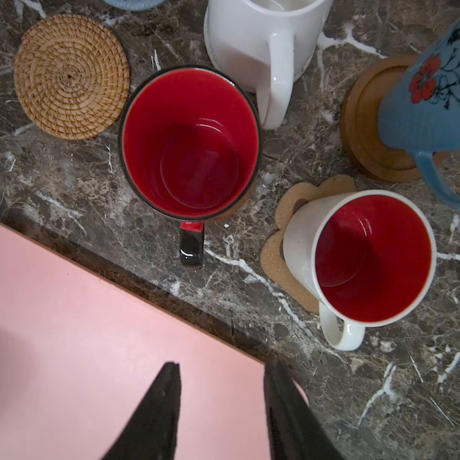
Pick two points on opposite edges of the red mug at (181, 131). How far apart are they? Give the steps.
Actual span ~ 9.0 cm
Edges: (148, 79), (233, 210)
Apparent span = sqrt((233 - 148)**2 + (210 - 79)**2) = 156 px
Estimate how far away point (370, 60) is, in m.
0.250
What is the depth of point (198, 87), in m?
0.171
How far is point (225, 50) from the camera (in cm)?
20.6
